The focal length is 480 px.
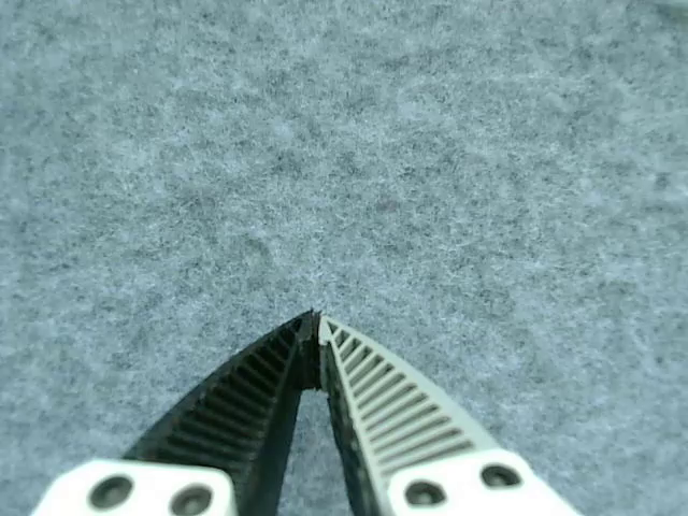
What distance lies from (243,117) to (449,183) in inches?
2.44

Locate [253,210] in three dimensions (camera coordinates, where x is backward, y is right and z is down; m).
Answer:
(-0.137, -0.026, -0.013)

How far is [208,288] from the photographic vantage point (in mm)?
135

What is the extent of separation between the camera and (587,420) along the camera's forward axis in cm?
13.2

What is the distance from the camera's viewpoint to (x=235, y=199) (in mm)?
137

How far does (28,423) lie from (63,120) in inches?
3.31

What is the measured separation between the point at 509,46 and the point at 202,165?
3.74 inches

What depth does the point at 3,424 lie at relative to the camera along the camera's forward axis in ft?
0.430

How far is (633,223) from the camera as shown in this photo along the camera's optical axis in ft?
0.451

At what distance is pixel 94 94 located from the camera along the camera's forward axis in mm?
140

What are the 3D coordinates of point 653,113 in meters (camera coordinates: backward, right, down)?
(-0.141, 0.089, -0.042)

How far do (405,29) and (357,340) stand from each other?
0.092m

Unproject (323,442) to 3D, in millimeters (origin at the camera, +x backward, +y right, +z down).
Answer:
(-133, -6, 50)

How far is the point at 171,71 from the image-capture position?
14.1cm

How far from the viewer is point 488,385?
0.133m

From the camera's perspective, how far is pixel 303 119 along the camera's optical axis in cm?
13.9

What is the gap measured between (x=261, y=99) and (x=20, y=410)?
10.8cm

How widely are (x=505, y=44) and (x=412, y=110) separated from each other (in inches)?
1.33
